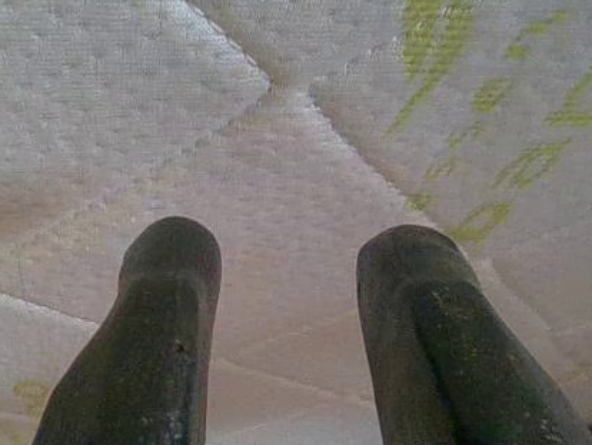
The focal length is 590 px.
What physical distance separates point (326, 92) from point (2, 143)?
6.6cm

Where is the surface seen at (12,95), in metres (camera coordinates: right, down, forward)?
(-0.052, -0.024, 0.103)

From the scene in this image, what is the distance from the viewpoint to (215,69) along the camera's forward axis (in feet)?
0.351

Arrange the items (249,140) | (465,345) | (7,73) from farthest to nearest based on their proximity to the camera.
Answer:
(249,140) > (7,73) > (465,345)

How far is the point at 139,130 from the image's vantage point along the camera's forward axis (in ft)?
0.382

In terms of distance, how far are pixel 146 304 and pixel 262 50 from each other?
54mm

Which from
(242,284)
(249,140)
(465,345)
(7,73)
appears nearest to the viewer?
(465,345)

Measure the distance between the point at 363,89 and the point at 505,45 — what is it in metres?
0.027

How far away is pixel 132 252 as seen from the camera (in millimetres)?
100

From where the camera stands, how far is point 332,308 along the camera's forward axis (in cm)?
20.0

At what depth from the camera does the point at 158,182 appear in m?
0.131

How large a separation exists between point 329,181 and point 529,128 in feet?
0.152

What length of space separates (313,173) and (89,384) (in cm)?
8.6

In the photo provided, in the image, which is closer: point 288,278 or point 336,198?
point 336,198

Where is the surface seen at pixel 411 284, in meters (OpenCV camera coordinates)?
(0.016, 0.009, 0.084)

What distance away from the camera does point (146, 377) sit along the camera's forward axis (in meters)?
0.061

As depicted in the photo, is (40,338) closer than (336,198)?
No

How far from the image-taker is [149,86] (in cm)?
10.8

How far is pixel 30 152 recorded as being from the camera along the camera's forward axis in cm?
11.7

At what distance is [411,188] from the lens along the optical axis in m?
0.149

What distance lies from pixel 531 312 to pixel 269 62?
167 mm

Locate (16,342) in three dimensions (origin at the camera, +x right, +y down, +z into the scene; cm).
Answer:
(-9.6, 4.1, 19.2)

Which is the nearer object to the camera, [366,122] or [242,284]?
[366,122]
